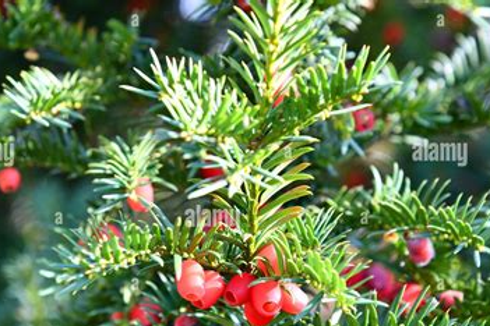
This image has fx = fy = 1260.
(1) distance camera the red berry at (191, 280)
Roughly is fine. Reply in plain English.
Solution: About 37cm from the camera.
